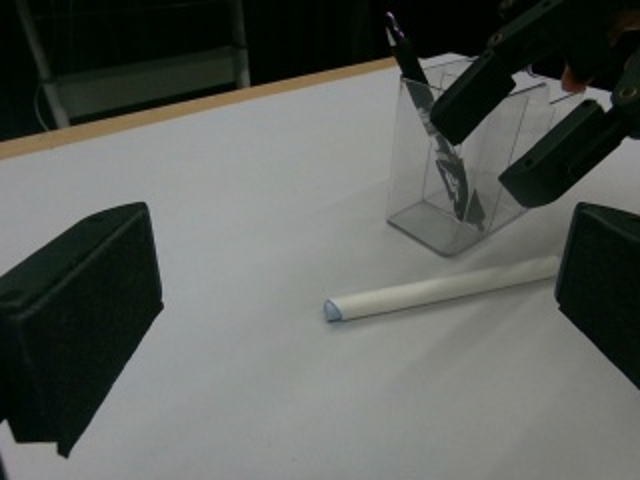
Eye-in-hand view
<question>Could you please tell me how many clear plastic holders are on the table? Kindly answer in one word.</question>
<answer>One</answer>
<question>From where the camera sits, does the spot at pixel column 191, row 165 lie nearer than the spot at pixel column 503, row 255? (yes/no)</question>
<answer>No</answer>
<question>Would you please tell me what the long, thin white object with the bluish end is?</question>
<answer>It looks like a white pen or marker-like stick lying on the table.</answer>
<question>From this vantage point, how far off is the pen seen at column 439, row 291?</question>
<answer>0.239 m</answer>
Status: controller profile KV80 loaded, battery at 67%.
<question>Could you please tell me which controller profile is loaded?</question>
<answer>Profile KV80 is loaded.</answer>
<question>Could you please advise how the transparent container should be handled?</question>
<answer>Gently, keeping it upright, please.</answer>
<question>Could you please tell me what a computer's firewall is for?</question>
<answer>Blocking unwanted network traffic.</answer>
